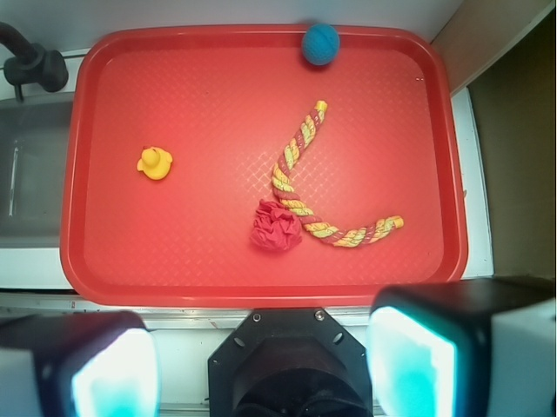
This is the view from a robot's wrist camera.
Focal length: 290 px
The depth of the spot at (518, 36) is 0.222 m.
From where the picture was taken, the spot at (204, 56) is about 0.341 m away.
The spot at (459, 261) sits 0.301 m from the camera.
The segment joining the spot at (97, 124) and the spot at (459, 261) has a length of 0.441 m.
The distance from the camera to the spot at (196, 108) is 0.333 m.
